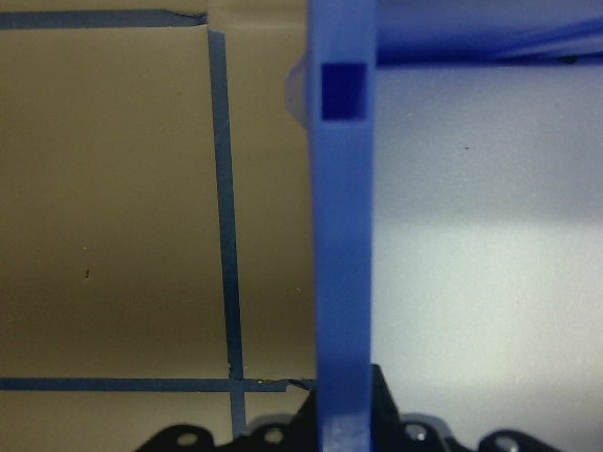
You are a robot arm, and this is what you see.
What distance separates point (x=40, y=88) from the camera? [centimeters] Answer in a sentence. Looking through the camera, point (x=40, y=88) is about 30.1 centimeters away.
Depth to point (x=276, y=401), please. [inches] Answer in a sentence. Measured from the camera, point (x=276, y=401) is 13.3 inches away.
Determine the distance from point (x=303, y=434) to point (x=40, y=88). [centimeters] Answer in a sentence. The actual distance between point (x=303, y=434) and point (x=40, y=88) is close to 28.0 centimeters.
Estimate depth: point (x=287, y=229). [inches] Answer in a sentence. The camera is separated from point (x=287, y=229) by 12.3 inches.
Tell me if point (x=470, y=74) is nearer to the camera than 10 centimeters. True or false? false
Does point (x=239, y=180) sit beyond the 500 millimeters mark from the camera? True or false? false
